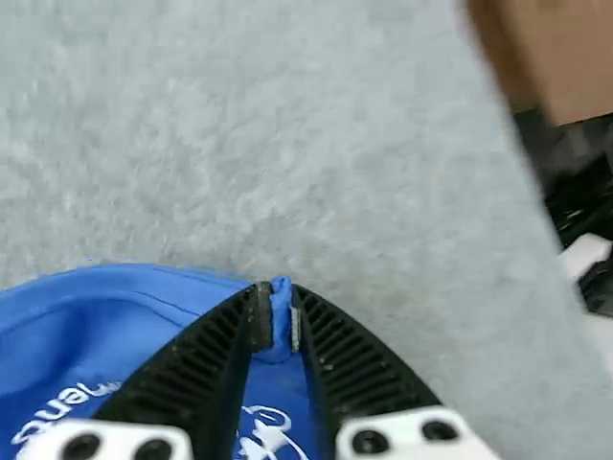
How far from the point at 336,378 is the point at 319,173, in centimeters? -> Around 23.4 cm
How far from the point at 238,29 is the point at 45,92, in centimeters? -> Around 12.8 cm
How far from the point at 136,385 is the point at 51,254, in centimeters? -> Around 20.4 cm
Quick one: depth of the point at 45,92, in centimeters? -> Around 26.1 cm
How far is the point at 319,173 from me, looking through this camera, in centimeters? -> Around 31.6 cm
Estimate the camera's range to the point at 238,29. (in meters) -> Around 0.297 m
